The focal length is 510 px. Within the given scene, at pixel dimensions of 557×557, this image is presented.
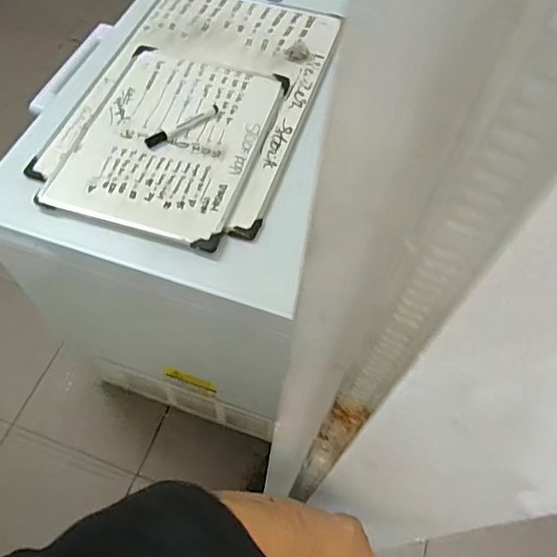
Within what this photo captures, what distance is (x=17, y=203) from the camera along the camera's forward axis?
807mm

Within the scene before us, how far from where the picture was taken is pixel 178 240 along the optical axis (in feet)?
2.56

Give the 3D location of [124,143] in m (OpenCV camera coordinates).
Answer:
(-0.261, -0.230, 0.866)

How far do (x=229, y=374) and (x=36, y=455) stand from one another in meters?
0.57

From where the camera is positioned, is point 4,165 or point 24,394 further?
point 24,394

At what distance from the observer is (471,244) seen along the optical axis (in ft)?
0.58

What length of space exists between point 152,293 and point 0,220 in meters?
0.67

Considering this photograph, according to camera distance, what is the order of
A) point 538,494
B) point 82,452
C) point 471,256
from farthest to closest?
1. point 82,452
2. point 538,494
3. point 471,256

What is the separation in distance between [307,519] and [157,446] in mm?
1071

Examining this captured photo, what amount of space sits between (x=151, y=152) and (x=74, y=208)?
6.27 inches

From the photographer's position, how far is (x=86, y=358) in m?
1.51

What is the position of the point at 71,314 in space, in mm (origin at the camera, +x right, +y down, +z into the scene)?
(-636, 111, 1563)

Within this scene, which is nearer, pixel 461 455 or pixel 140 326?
pixel 461 455

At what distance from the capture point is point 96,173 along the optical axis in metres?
0.83

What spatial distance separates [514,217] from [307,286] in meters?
0.13

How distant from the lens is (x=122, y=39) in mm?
1014

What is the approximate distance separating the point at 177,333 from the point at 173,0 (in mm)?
821

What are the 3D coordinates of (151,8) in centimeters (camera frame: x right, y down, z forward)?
(-26.5, -56.7, 106.8)

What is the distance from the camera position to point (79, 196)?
0.81 metres

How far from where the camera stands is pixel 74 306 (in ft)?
5.13

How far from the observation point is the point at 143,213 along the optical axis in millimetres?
798

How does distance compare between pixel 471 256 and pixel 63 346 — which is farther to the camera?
pixel 63 346

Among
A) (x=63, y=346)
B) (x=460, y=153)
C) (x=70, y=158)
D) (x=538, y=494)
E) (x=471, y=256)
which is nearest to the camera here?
(x=460, y=153)
